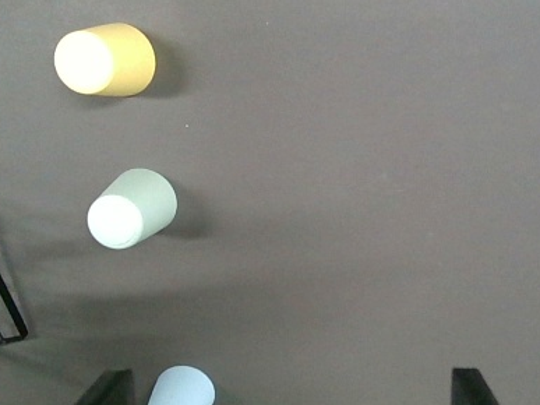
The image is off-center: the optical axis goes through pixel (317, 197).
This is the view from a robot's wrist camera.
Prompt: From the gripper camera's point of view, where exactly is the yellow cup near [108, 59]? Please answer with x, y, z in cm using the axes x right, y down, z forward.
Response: (-19.1, -12.6, 49.2)

